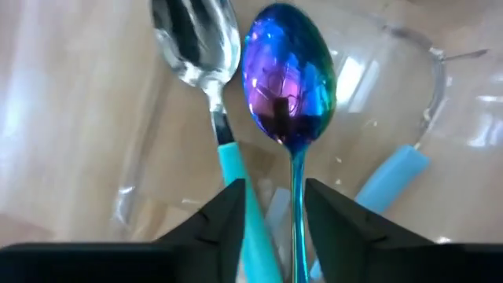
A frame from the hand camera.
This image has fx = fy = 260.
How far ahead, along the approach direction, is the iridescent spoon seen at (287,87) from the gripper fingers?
Roughly 1.3 centimeters ahead of the tips.
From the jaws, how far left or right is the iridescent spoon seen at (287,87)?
0.4 centimeters to the right or so.
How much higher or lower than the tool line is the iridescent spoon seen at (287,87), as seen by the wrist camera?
Looks like 4.1 centimeters up.
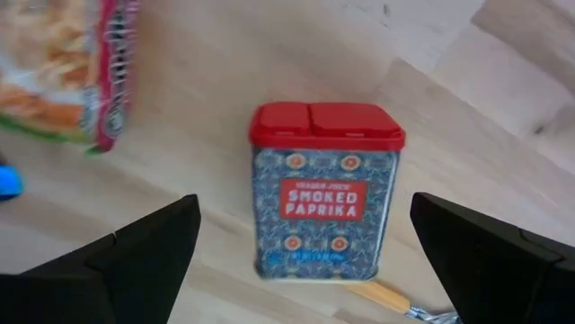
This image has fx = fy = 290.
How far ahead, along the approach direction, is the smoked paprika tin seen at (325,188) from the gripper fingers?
Roughly 1.9 centimeters ahead of the tips.
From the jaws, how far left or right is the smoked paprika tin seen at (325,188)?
0.6 centimeters to the right or so.
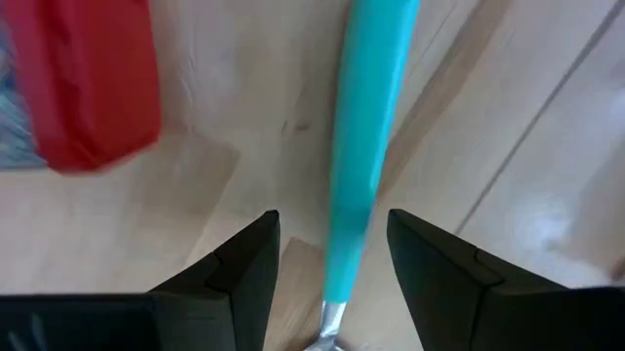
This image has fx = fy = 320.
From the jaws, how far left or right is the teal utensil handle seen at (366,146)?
0.7 centimeters to the right or so.
